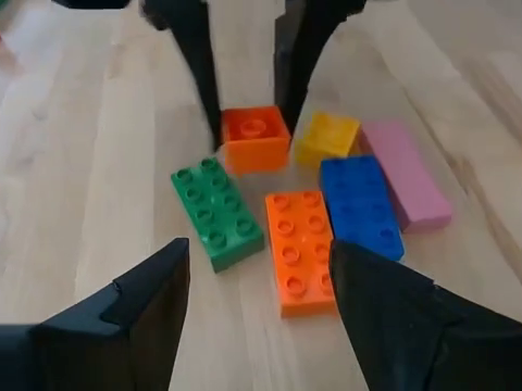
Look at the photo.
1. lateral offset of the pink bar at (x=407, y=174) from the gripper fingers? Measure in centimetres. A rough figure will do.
Should be 9 centimetres right.
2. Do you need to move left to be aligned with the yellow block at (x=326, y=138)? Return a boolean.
false
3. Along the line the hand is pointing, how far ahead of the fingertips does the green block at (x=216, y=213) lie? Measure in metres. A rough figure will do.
Roughly 0.08 metres.
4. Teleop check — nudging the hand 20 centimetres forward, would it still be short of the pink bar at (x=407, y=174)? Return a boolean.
false
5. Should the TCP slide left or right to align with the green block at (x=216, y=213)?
The green block at (x=216, y=213)? left.
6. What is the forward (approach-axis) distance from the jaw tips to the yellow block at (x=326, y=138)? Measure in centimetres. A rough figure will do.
Approx. 12 centimetres.
